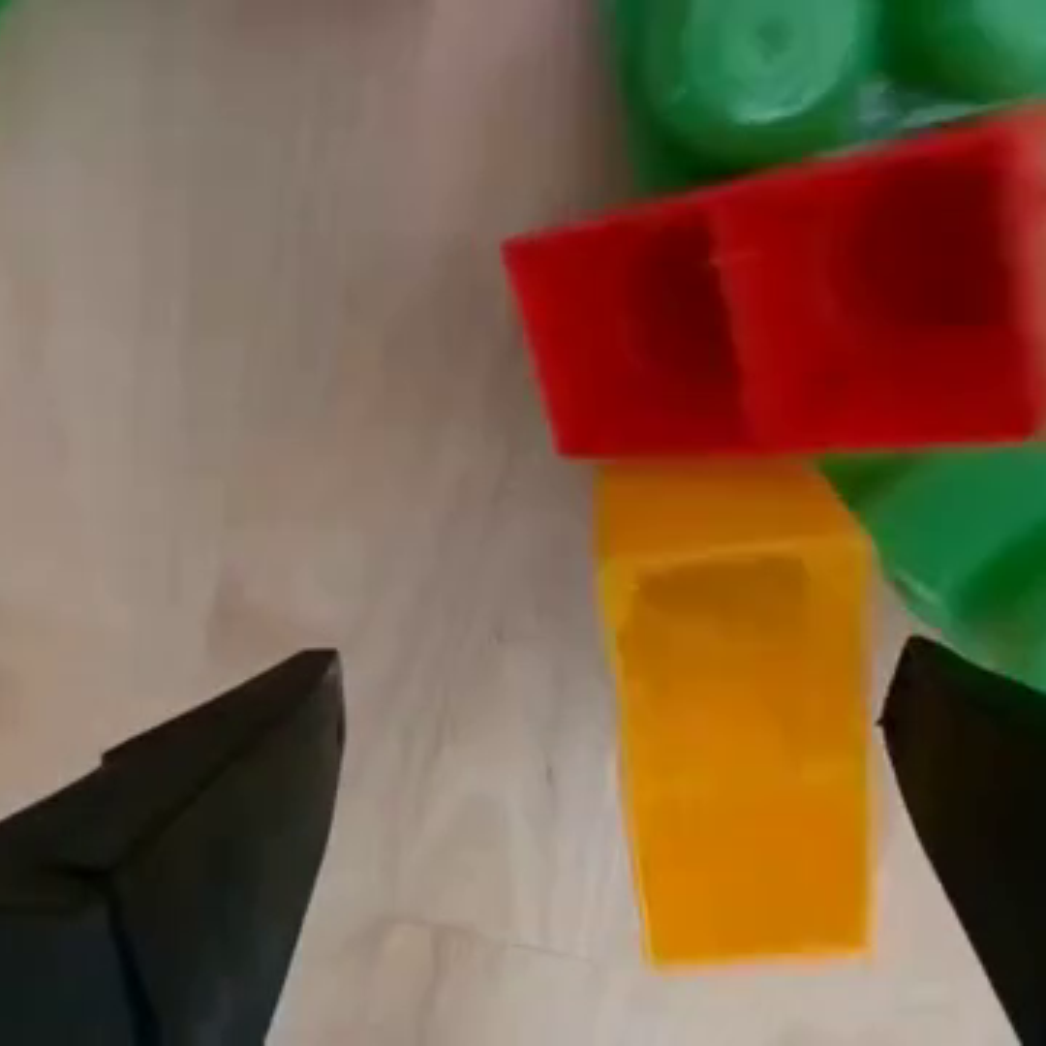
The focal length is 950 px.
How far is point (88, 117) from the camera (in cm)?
14.0
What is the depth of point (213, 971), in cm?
7.2
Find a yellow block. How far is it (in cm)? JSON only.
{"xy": [733, 698], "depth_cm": 10.6}
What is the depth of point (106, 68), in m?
0.137
